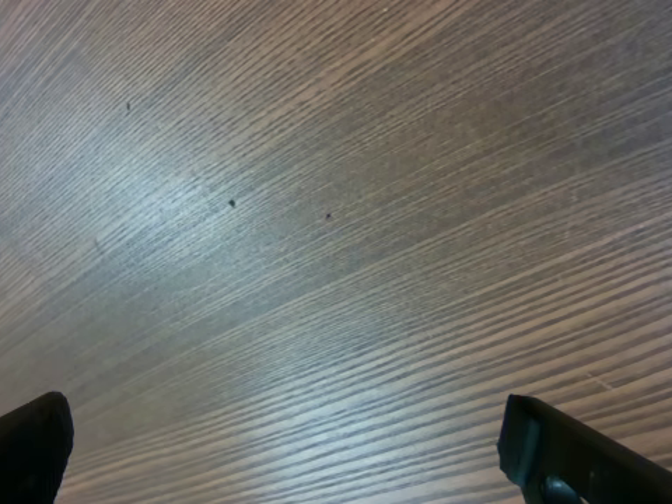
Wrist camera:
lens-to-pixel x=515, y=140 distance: 21.1 cm
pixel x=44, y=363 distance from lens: 32.0 cm
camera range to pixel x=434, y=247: 23.4 cm
